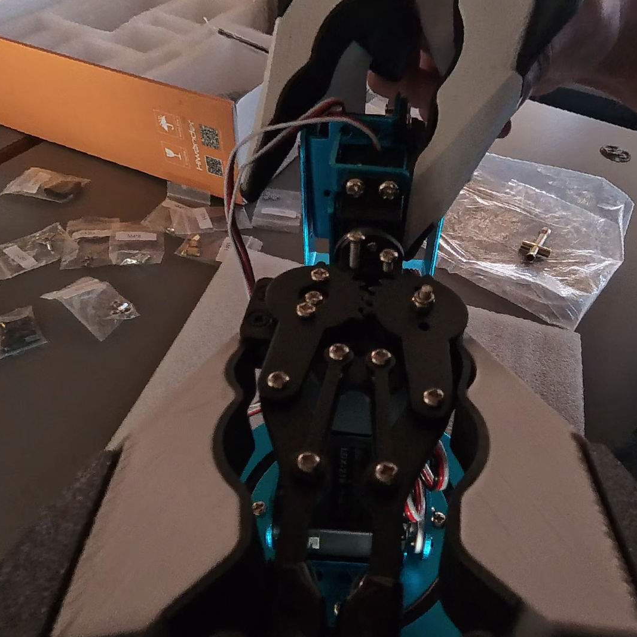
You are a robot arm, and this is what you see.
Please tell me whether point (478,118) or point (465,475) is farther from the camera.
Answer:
point (478,118)
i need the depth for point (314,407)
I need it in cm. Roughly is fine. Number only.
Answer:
11
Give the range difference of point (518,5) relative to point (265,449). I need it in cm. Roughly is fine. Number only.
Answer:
-7
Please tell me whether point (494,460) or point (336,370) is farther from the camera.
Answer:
point (336,370)
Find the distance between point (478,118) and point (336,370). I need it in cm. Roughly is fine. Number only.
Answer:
10
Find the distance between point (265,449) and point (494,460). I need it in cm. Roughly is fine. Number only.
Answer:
16
